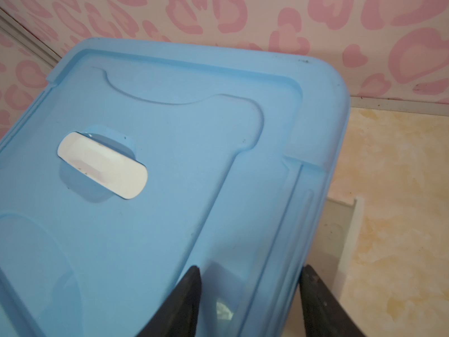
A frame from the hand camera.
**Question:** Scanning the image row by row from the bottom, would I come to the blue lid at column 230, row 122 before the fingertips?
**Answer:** No.

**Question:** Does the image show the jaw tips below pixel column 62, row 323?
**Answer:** No.

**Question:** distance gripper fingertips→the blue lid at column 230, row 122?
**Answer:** 8.7 cm.

